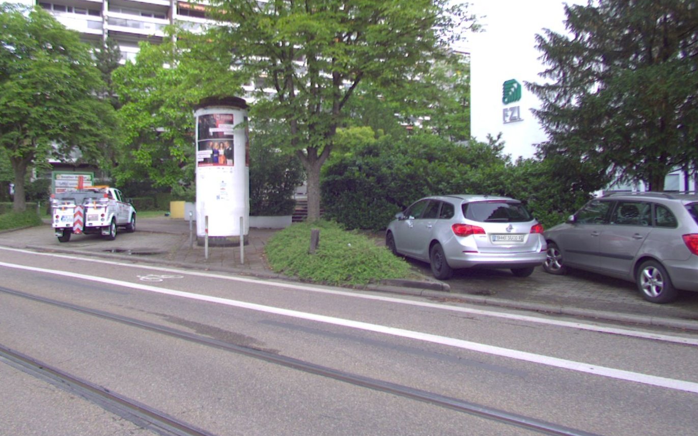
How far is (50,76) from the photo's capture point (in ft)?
68.9

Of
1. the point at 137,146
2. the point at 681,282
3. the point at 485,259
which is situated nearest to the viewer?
the point at 681,282

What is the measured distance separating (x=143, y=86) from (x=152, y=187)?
1061cm

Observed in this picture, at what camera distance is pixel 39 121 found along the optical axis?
829 inches

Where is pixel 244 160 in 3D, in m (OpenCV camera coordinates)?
(-3.03, -1.64, 14.44)

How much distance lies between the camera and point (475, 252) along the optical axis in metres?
8.54

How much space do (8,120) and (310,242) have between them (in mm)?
17414

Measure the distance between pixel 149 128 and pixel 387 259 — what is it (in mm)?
28652

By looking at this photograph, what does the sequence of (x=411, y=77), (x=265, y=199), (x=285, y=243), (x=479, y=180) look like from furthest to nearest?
(x=265, y=199) → (x=479, y=180) → (x=411, y=77) → (x=285, y=243)

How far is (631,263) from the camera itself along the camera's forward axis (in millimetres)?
8033

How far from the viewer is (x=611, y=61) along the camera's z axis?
13.2 meters

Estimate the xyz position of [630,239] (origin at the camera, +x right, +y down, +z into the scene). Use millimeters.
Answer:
(4145, 303, 7990)

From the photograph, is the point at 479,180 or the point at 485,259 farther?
the point at 479,180

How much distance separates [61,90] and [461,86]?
1369 inches

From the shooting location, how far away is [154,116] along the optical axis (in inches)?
1460

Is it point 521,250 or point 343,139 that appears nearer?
point 521,250

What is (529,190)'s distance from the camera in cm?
1468

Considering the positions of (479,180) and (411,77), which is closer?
(411,77)

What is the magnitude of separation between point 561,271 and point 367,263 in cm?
361

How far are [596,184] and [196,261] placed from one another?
34.0 feet

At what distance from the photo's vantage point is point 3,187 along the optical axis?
1483 inches

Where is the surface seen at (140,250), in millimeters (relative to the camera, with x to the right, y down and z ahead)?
(-6296, 972, 14917)

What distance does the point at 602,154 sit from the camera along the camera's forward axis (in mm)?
12953
